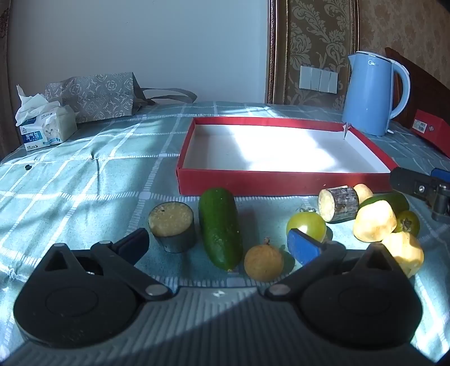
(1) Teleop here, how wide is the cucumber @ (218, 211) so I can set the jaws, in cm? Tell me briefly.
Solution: The true width of the cucumber @ (218, 211) is 2.9 cm.
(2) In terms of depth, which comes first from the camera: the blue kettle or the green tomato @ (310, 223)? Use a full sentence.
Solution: When the blue kettle and the green tomato @ (310, 223) are compared by distance to the camera, the closer is the green tomato.
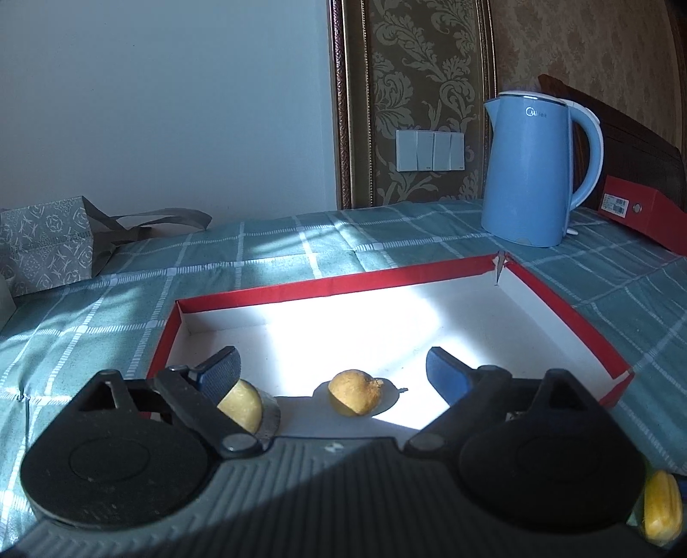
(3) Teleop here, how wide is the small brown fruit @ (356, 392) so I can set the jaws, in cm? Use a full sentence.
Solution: The true width of the small brown fruit @ (356, 392) is 3.0 cm.
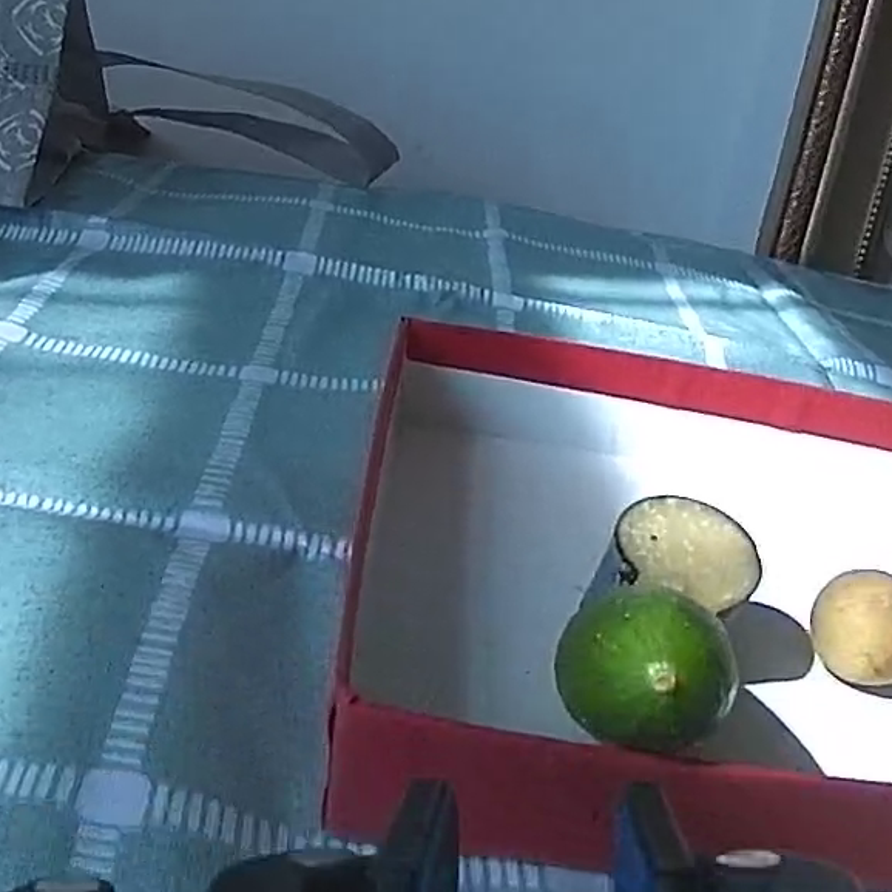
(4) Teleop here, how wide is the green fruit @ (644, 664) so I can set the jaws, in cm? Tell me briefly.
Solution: The true width of the green fruit @ (644, 664) is 3.2 cm.
